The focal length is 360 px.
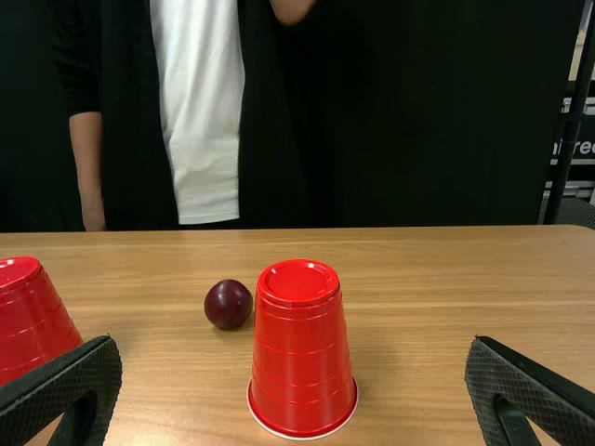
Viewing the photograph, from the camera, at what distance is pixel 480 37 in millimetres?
657

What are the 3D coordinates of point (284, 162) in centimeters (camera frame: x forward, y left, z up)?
(68.0, 1.2, 11.7)

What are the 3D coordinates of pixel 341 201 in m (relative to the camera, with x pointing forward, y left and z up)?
(0.744, -0.103, 0.048)

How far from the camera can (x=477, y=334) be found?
36.9 cm

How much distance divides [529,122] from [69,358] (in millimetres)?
847

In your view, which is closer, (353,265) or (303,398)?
(303,398)

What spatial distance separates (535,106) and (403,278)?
0.495m

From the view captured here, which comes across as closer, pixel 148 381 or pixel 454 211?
pixel 148 381

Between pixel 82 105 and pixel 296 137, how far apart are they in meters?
0.429

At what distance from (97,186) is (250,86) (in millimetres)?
381

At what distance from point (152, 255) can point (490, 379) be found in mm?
552

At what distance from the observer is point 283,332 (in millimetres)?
256

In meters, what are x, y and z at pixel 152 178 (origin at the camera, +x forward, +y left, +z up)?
(0.693, 0.268, 0.088)

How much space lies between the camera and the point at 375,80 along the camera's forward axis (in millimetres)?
677

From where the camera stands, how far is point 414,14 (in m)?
0.644

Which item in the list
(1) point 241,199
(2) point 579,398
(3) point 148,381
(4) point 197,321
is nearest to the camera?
(2) point 579,398

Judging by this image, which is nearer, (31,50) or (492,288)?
(492,288)

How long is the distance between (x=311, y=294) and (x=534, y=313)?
29.7cm

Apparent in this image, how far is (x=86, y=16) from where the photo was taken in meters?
0.647

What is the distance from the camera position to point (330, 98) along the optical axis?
67.8cm

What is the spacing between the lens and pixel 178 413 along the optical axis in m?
0.295

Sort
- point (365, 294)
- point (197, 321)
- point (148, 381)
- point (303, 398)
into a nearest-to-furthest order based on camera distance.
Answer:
point (303, 398), point (148, 381), point (197, 321), point (365, 294)

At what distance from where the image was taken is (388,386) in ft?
1.023
